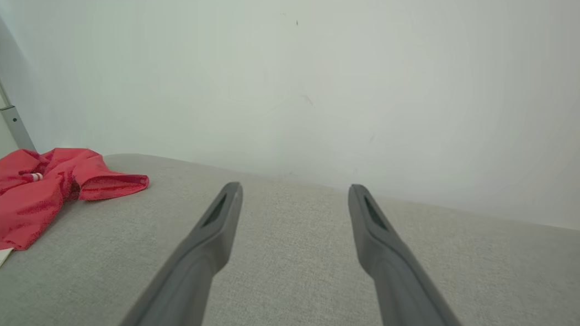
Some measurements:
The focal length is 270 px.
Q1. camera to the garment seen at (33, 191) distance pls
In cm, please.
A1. 36.4

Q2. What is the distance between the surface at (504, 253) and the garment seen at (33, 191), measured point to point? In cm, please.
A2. 60.4

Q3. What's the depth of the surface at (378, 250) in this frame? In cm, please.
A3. 7.7

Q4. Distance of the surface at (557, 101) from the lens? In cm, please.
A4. 46.0

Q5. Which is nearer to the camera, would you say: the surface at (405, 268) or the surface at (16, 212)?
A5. surface at (405, 268)

